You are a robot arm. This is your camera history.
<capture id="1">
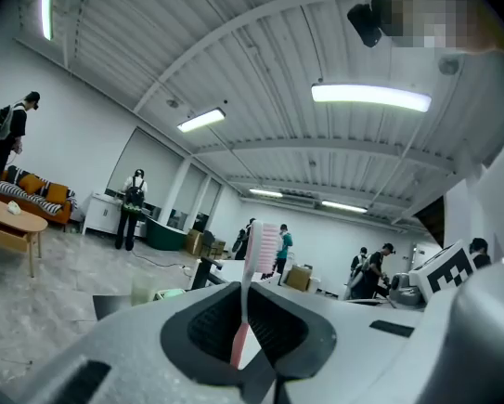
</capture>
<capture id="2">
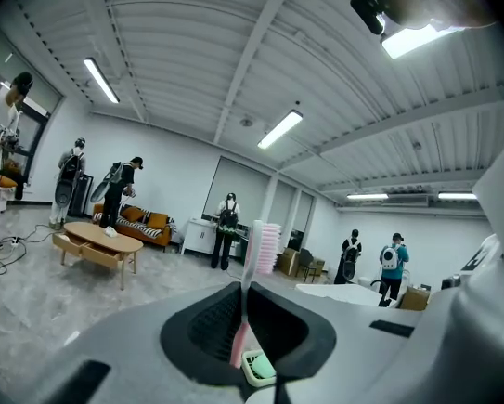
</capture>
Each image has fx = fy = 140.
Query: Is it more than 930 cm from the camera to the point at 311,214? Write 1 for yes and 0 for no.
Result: 0
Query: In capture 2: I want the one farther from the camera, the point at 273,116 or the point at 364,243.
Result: The point at 364,243
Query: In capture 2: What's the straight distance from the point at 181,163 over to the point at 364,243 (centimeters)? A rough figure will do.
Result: 577 cm
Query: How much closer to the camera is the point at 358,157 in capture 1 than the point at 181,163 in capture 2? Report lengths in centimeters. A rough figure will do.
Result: 103 cm
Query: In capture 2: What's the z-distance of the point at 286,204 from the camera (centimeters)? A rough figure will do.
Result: 432 cm
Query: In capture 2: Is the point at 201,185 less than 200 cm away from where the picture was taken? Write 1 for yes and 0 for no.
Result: 0
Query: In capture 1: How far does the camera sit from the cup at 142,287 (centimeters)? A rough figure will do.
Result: 27 cm
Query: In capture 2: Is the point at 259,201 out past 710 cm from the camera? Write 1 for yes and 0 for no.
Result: 0
